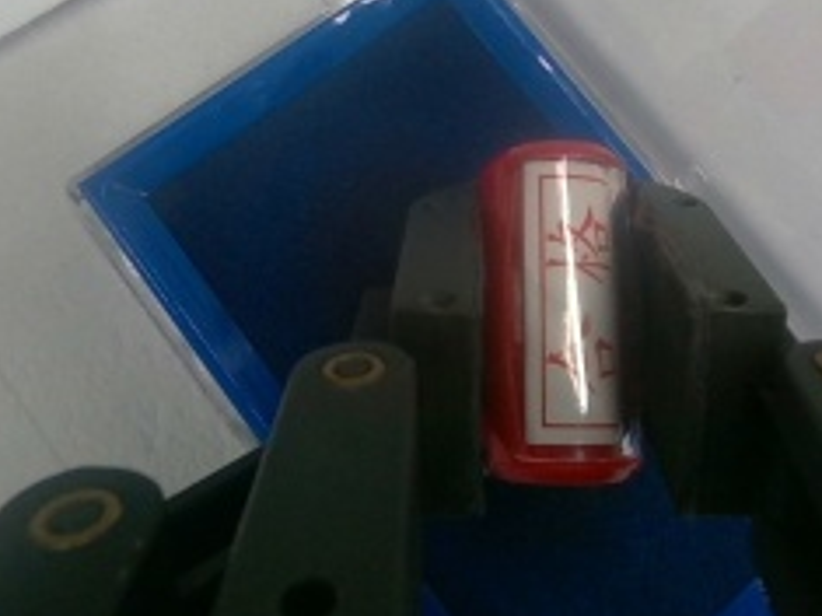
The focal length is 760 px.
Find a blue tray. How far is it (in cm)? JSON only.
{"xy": [253, 201], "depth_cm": 13.4}
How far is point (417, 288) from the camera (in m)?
0.08
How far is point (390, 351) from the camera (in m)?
0.07
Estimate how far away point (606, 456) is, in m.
0.09
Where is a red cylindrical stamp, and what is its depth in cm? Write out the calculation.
Position in the image: (561, 442)
Edge pixels: (553, 141), (564, 481)
Apparent size = √((564 - 553)² + (481 - 141)²) = 340 px
True size ≈ 4.1 cm
Distance = focal length × true size / apparent size = 760 × 4.1 / 340 = 9.2 cm
